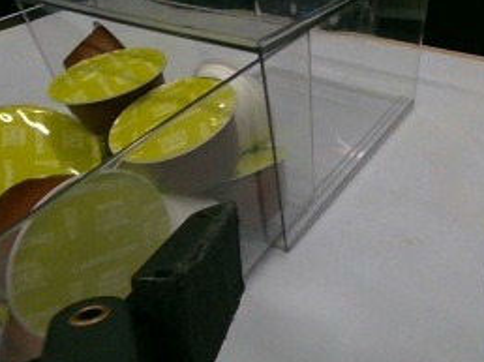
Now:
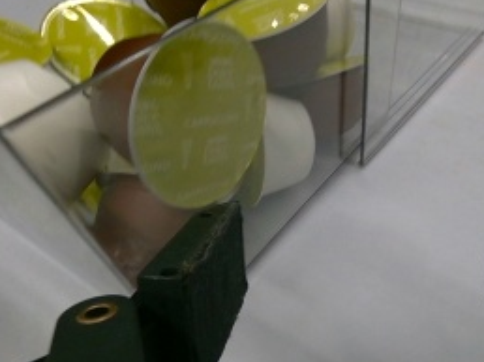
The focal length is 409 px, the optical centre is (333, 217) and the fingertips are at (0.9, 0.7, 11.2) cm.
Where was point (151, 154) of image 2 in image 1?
[35, 305]
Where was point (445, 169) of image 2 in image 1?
[368, 249]
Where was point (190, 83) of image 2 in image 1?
[75, 233]
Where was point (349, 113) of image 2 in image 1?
[269, 206]
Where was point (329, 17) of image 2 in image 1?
[239, 122]
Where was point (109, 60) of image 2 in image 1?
[0, 227]
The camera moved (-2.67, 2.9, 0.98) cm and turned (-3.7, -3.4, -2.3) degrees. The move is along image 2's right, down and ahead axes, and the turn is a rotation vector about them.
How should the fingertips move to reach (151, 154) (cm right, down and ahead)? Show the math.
Same point in image 1: (35, 305)
Lens distortion: small
With the camera's turn undone = (35, 305) rotated by (3.7, 3.4, 2.3) degrees = (71, 264)
Parallax in y = 264 − 154 = 110 px
Pixels from centre = 264 − 217 = 47 px
Depth = (focal length × move down − pixels from centre × move ahead) / parallax = (409 × 2.9 − 47 × 0.98) / 110 = (1186.1 − 46.06) / 110 = 1140.04 / 110 = 10.4 cm
Right of the camera = (x − centre x) × depth / focal length = (151 − 333) × 10.4 / 409 = -4.6 cm
Down from the camera = (y − centre y) × depth / focal length = (154 − 217) × 10.4 / 409 = -1.6 cm
From the fingertips = (right, down, depth) − fingertips = (-4.6, -1.6, 10.4) − (0.9, 0.7, 11.2) = (-5.5, -2.3, -0.8) cm
Between the fingers? no
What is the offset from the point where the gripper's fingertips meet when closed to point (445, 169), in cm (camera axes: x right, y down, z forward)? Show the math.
Same point in image 1: (368, 249)
Lens distortion: small
With the camera's turn undone = (368, 249) rotated by (3.7, 3.4, 2.3) degrees = (392, 225)
Parallax in y = 225 − 169 = 56 px
Pixels from centre = 225 − 217 = 8 px
Depth = (focal length × move down − pixels from centre × move ahead) / parallax = (409 × 2.9 − 8 × 0.98) / 56 = (1186.1 − 7.84) / 56 = 1178.26 / 56 = 21.0 cm
Right of the camera = (x − centre x) × depth / focal length = (445 − 333) × 21.0 / 409 = 5.8 cm
Down from the camera = (y − centre y) × depth / focal length = (169 − 217) × 21.0 / 409 = -2.5 cm
From the fingertips = (right, down, depth) − fingertips = (5.8, -2.5, 21.0) − (0.9, 0.7, 11.2) = (4.9, -3.2, 9.8) cm
Between the fingers? no
